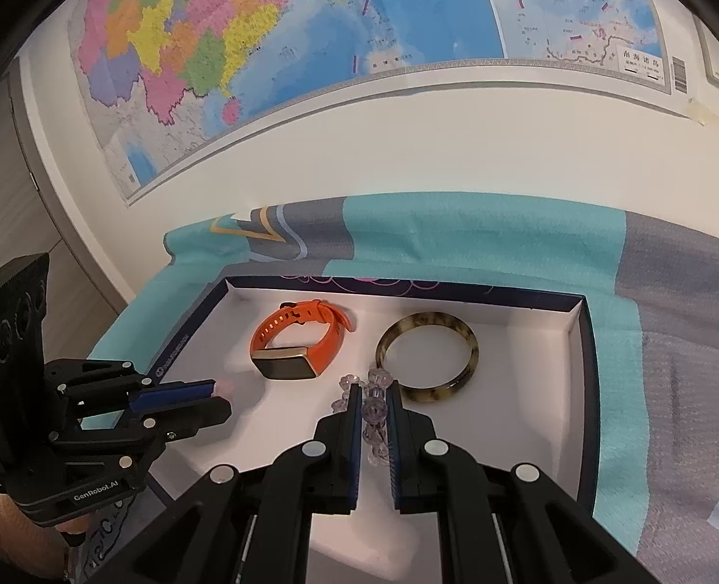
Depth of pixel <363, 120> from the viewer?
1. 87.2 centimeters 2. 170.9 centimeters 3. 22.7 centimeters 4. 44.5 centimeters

3.

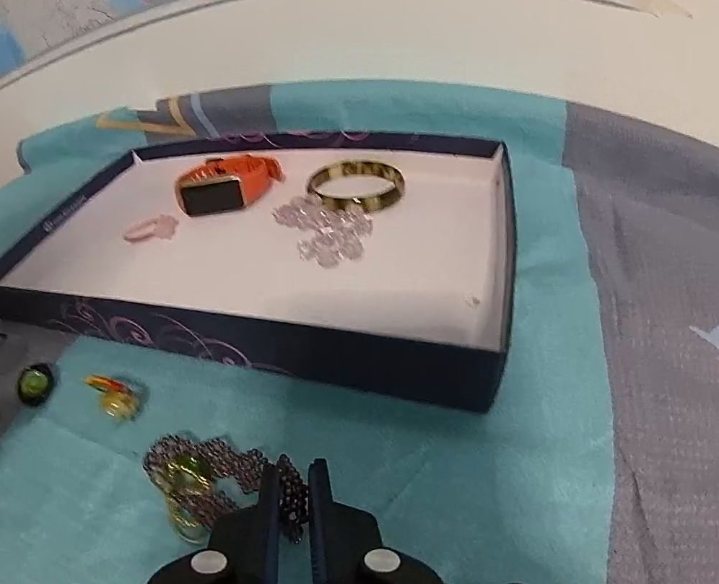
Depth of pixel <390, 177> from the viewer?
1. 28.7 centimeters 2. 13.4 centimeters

1.

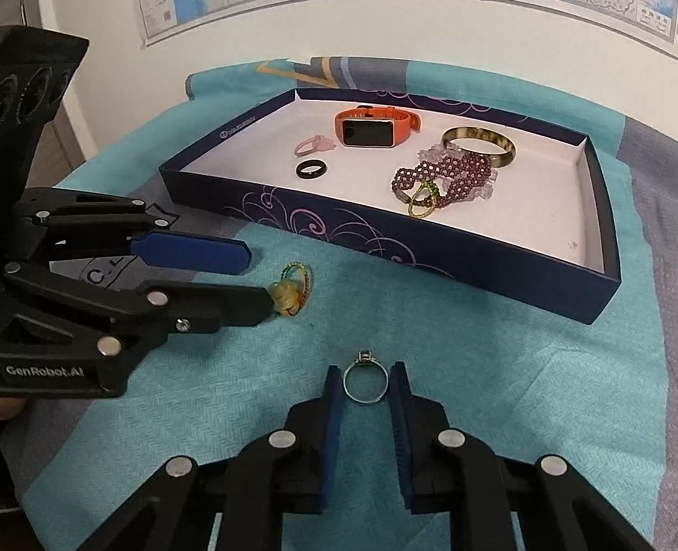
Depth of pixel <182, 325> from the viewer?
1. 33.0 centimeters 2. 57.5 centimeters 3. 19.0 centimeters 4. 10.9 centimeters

4.

